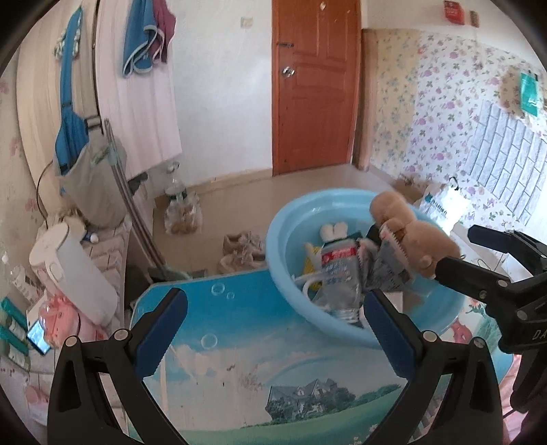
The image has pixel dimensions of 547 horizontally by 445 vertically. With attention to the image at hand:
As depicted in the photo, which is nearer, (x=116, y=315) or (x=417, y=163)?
(x=116, y=315)

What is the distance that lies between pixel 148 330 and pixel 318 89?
179.9 cm

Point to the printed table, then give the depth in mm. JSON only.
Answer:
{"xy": [239, 359], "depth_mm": 200}

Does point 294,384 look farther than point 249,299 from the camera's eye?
No

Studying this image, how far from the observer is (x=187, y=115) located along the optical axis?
109.8 centimetres

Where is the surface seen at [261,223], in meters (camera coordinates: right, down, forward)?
(-0.074, -0.041, 1.212)

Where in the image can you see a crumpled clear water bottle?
[338, 274]

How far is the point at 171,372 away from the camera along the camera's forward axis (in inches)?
7.08

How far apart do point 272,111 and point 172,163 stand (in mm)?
790

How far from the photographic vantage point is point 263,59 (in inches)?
42.57

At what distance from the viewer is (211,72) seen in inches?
39.16

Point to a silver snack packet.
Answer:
(390,270)

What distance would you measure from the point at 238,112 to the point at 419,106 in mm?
1273

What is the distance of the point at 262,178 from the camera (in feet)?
5.38

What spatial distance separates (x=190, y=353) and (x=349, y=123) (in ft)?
6.75

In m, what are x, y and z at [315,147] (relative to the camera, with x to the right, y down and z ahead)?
(0.357, -0.722, 1.711)

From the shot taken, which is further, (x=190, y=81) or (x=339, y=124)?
(x=339, y=124)

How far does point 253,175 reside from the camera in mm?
1588

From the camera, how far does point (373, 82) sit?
4.014ft

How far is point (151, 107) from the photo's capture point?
60.6cm
